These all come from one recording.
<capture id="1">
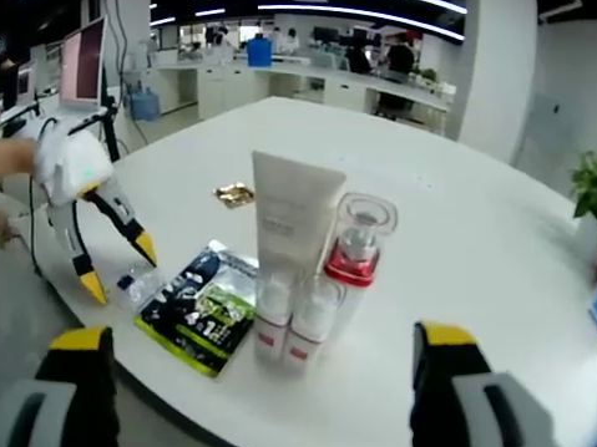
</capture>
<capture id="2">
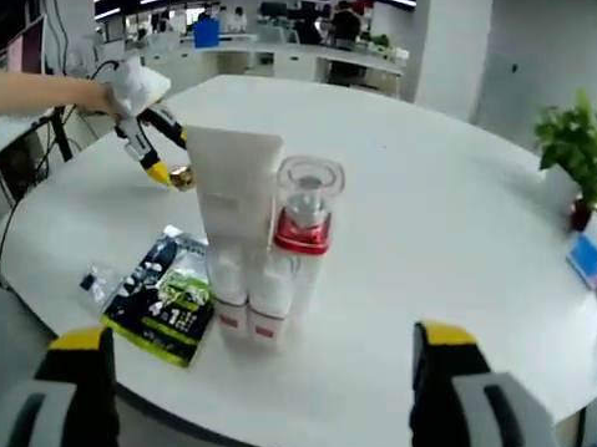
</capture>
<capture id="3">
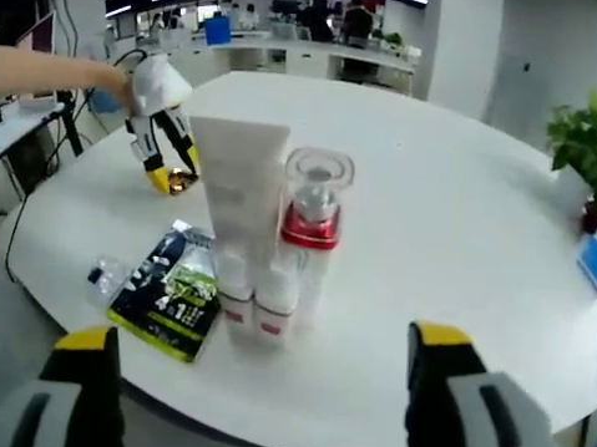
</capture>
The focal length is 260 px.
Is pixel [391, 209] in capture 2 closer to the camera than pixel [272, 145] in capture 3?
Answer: No
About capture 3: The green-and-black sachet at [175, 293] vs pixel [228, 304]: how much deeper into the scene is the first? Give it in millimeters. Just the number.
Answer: 67
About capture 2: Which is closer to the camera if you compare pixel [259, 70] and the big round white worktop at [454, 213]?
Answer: big round white worktop at [454, 213]
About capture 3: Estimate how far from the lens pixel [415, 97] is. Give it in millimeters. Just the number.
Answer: 2452
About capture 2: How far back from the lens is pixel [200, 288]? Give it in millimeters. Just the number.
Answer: 257
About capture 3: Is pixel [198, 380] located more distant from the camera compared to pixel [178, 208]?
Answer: No
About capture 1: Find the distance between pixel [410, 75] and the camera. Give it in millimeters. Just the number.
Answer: 3129
